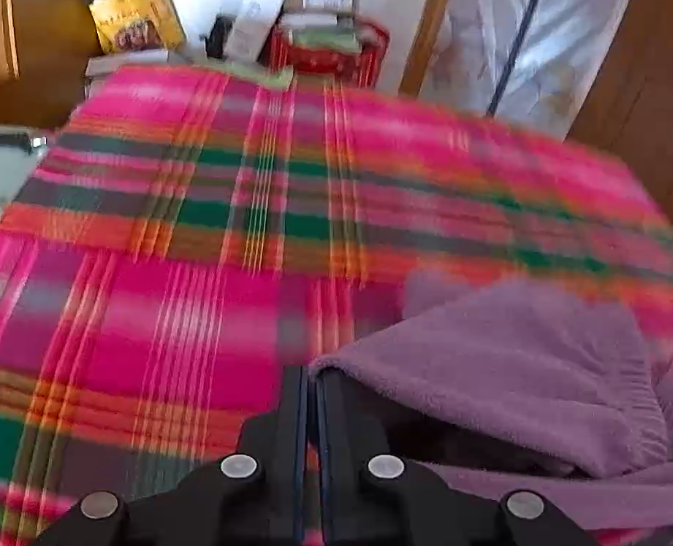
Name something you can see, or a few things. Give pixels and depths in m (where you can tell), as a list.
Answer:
- pink-and-green plaid tablecloth (185, 272): 0.280 m
- soft purple fleece garment (528, 367)
- tabletop (170, 331): 0.249 m

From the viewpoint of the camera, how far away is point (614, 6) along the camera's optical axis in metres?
1.282

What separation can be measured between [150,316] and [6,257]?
0.397ft

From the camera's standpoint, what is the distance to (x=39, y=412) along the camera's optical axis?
194mm

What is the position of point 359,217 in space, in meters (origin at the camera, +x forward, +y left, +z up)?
(0.355, -0.019, 0.044)

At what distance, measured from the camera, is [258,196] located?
1.135 feet

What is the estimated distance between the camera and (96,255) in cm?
27.0

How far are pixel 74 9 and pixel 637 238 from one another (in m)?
1.288

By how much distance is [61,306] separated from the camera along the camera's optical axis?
9.42 inches

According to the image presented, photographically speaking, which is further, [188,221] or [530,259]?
[530,259]

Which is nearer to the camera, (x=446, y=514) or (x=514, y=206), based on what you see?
(x=446, y=514)

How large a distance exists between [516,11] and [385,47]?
70.4 centimetres

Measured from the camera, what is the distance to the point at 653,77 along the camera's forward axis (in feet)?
3.539

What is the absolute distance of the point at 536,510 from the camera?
0.065m

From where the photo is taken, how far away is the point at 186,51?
1146mm

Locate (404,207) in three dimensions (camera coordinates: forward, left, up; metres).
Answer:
(0.379, -0.059, 0.056)

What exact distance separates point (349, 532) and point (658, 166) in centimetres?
130.8

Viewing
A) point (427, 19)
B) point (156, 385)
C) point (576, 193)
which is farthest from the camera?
point (427, 19)
